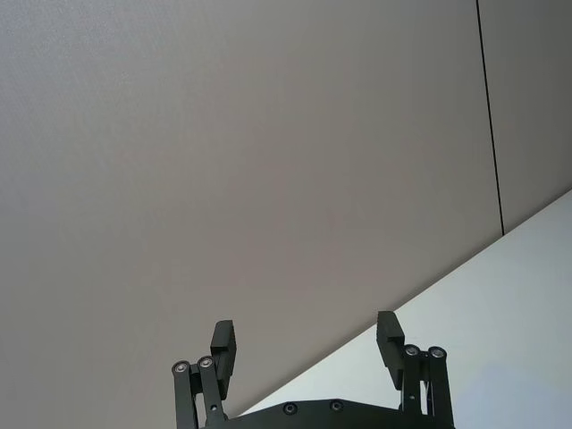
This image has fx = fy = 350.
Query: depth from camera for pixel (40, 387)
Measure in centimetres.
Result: About 35.1 centimetres.
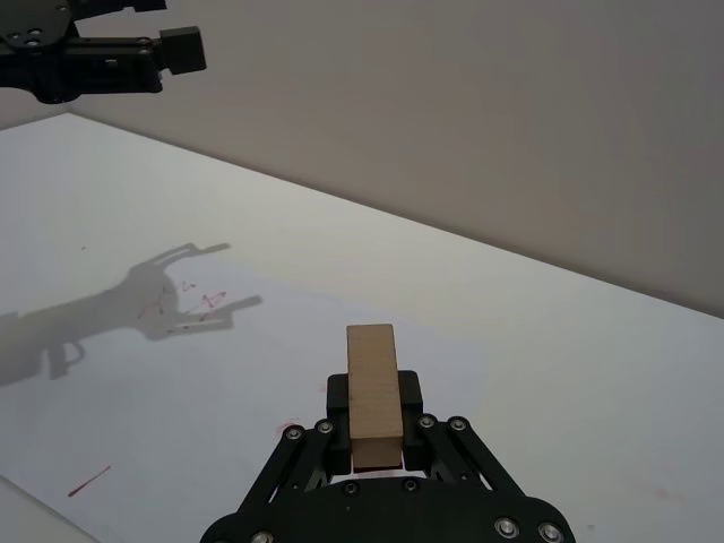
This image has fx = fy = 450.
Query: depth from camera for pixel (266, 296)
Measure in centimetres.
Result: About 35.7 centimetres.
